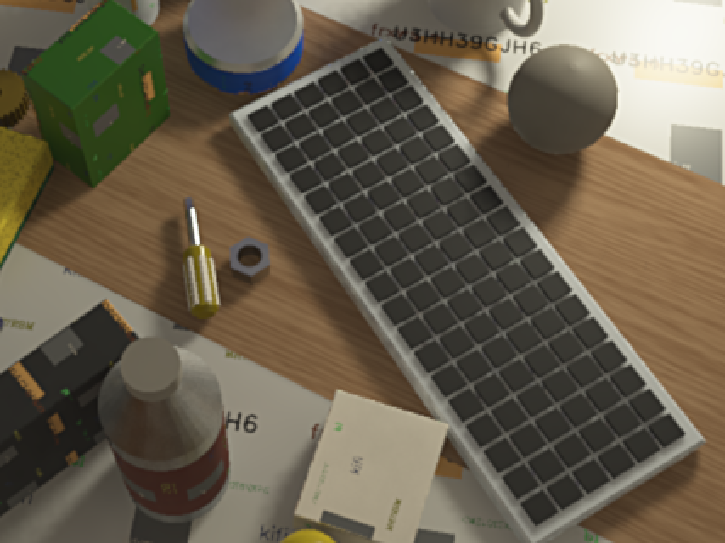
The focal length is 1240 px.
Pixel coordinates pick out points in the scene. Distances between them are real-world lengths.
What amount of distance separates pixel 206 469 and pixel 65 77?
0.880 feet

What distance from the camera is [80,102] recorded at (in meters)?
0.762

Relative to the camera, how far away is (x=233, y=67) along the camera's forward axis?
0.856 meters

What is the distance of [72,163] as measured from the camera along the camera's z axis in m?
0.834

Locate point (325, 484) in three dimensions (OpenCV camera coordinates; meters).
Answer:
(-0.022, 0.125, 0.725)

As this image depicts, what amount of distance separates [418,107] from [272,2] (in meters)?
0.128

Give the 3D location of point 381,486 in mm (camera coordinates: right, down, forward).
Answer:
(11, 126, 726)

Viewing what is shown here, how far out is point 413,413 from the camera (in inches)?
30.81

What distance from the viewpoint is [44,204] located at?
0.837 meters

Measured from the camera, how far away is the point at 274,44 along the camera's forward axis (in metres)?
0.864

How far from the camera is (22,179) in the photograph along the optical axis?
2.649ft

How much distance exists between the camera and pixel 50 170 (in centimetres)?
84.3
